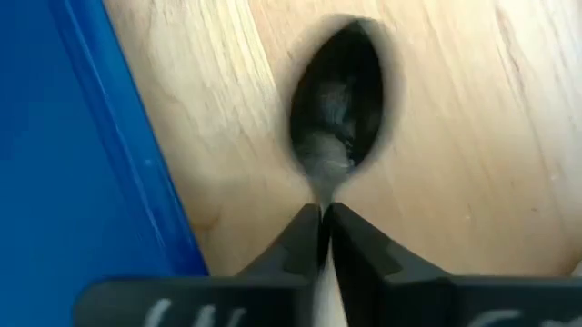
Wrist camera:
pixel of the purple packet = Purple packet not found.
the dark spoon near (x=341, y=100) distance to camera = 3 in.
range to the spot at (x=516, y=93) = 4 in.
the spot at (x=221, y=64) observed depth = 3 in.
